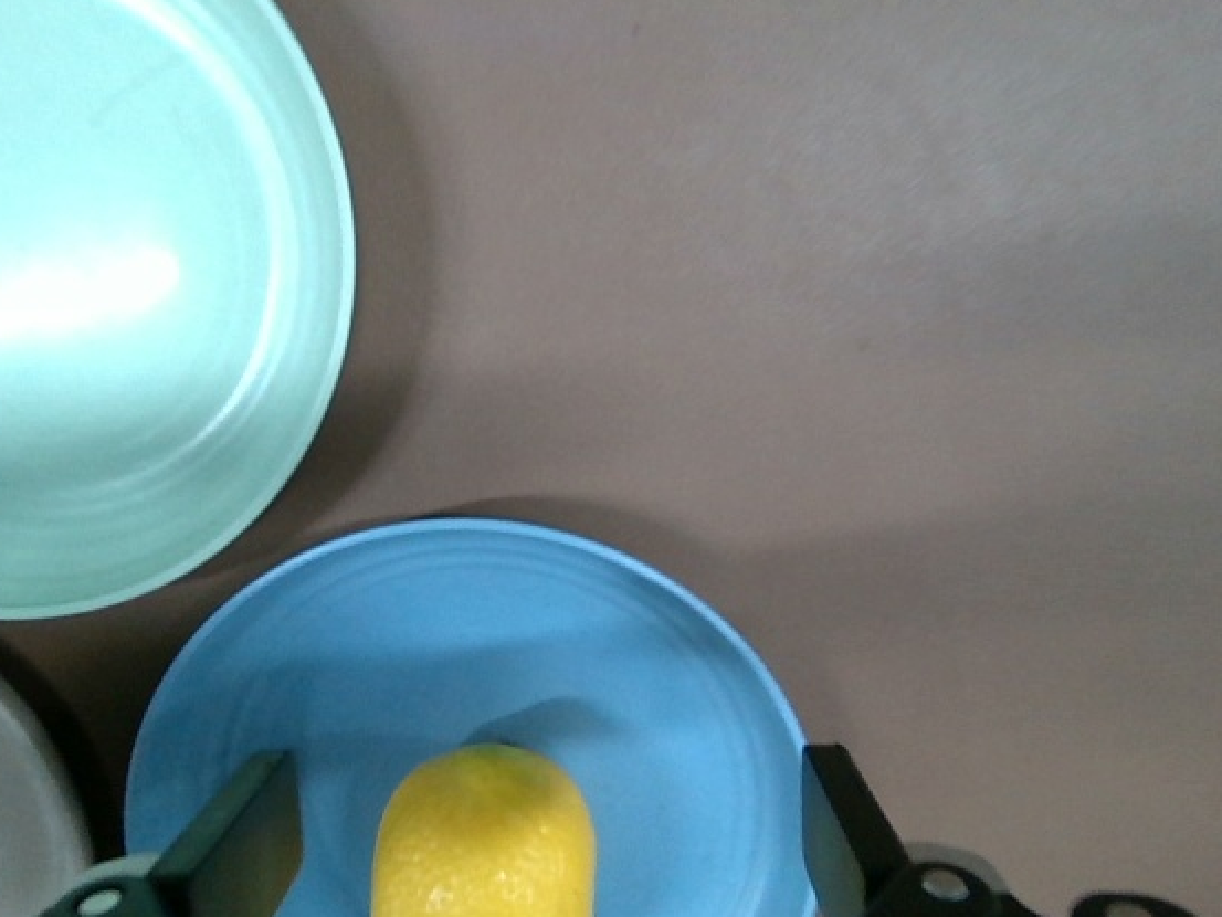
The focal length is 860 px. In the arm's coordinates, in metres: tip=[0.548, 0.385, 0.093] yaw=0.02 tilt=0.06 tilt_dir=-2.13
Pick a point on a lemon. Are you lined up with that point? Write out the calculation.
Lemon: pixel (485, 858)
Spot straight below the gripper: (575, 621)
Error right in the image ≈ -0.020 m
Error up in the image ≈ -0.044 m
Image right, in the arm's axes = (cos(yaw), sin(yaw)) = (cos(0.02), sin(0.02)) = (1.000, 0.020)
Image up, in the arm's axes = (-sin(yaw), cos(yaw)) = (-0.020, 1.000)
Move = error right × image right + error up × image up = -0.020 × (1.000, 0.020) + (-0.044) × (-0.020, 1.000) = (-0.019, -0.044) m
Goal = tip + move = (0.548, 0.385) + (-0.019, -0.044) = (0.529, 0.341) m
Distance to move = √((-0.019)² + (-0.044)²) = 0.048 m
Lined up (within 0.02 m)? 0.048 ≥ 0.02, so no
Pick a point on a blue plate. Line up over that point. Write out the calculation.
Blue plate: pixel (650, 666)
Spot straight below the gripper: (575, 621)
Error right in the image ≈ 0.021 m
Error up in the image ≈ -0.013 m
Image right, in the arm's axes = (cos(yaw), sin(yaw)) = (cos(0.02), sin(0.02)) = (1.000, 0.020)
Image up, in the arm's axes = (-sin(yaw), cos(yaw)) = (-0.020, 1.000)
Move = error right × image right + error up × image up = 0.021 × (1.000, 0.020) + (-0.013) × (-0.020, 1.000) = (0.021, -0.013) m
Goal = tip + move = (0.548, 0.385) + (0.021, -0.013) = (0.569, 0.372) m
Distance to move = √(0.021² + (-0.013)²) = 0.025 m
Lined up already (within 0.02 m)? 0.025 ≥ 0.02, so no
